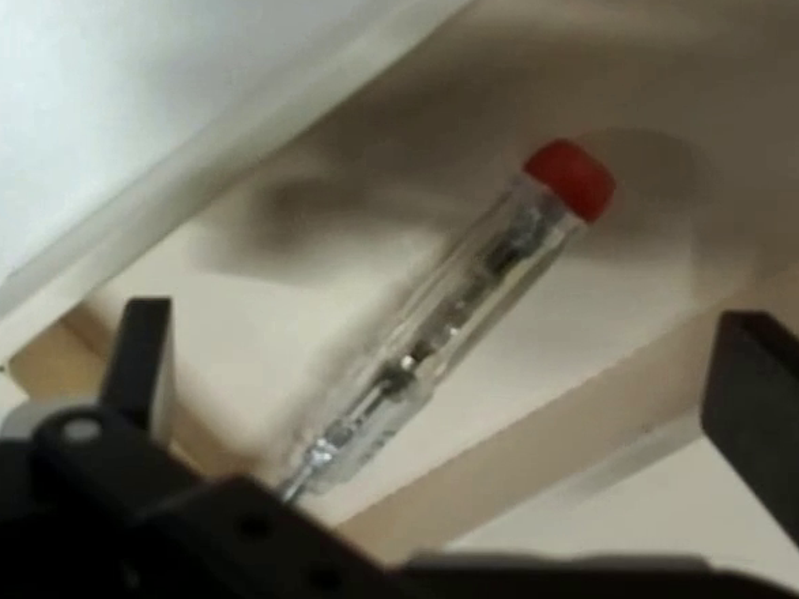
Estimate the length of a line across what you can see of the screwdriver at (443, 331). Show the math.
Actual size ≈ 1.6 cm
Endpoints: (405, 297), (467, 353)
Apparent size = √((467 - 405)² + (353 - 297)²) = 84 px
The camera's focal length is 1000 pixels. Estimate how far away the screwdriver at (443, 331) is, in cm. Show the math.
Depth = focal length × actual size / apparent size = 1000 × 1.6 / 84 = 19.0 cm
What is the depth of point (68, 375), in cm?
19.3
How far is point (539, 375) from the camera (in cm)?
20.1
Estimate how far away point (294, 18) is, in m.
0.175
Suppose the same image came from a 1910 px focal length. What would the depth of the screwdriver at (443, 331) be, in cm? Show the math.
Depth = focal length × actual size / apparent size = 1910 × 1.6 / 84 = 36.4 cm
